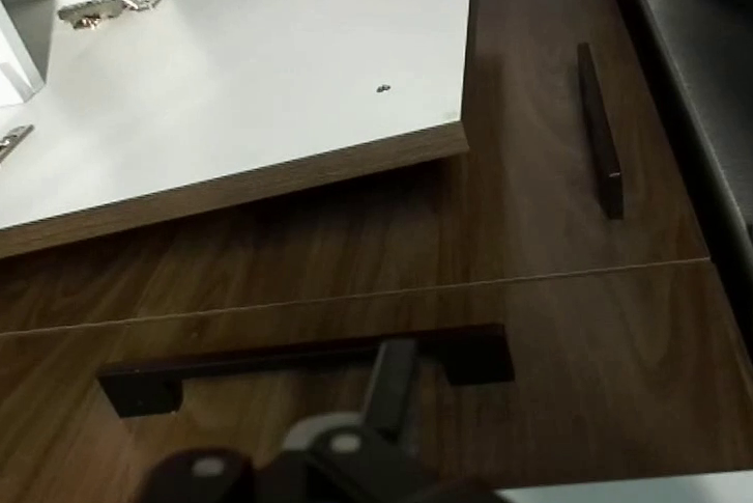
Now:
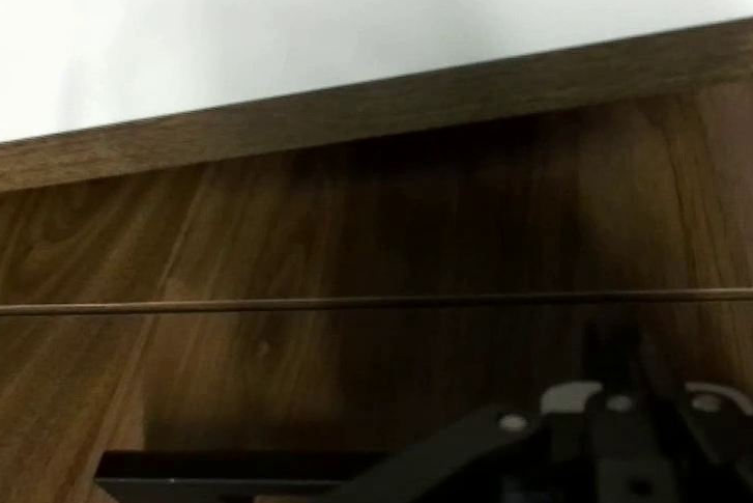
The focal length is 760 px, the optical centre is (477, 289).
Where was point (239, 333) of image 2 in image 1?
[181, 328]
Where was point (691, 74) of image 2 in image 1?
[393, 159]
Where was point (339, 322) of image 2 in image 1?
[239, 318]
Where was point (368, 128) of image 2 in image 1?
[246, 195]
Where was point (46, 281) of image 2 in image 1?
[63, 315]
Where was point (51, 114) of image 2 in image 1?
[82, 201]
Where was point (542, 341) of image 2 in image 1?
[352, 316]
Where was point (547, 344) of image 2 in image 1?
[354, 317]
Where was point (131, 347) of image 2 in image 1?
[115, 341]
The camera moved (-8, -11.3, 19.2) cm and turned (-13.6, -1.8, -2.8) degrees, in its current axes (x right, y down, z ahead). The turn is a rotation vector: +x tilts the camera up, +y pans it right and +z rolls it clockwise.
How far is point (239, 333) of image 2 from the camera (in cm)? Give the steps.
Same point in image 1: (181, 328)
Lens distortion: small
With the camera's turn undone = (181, 328) rotated by (13.6, 1.8, 2.8) degrees = (206, 132)
Parallax in y = 132 - 333 = -201 px
Pixels from centre = 132 - 289 = -157 px
Depth = (focal length * move down - pixels from centre * move ahead) / parallax = (760 * (-11.3) - (-157) * 19.2) / (-201) = (-8588 - (-3014.4)) / (-201) = -5573.6 / (-201) = 27.7 cm
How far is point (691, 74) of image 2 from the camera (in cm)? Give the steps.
Same point in image 1: (393, 159)
Lens distortion: small
With the camera's turn undone = (393, 159) rotated by (13.6, 1.8, 2.8) degrees = (423, -41)
Parallax in x = 423 - 691 = -268 px
Pixels from centre = 423 - 477 = -54 px
Depth = (focal length * move right - pixels from centre * move ahead) / parallax = (760 * (-8) - (-54) * 19.2) / (-268) = (-6080 - (-1036.8)) / (-268) = -5043.2 / (-268) = 18.8 cm
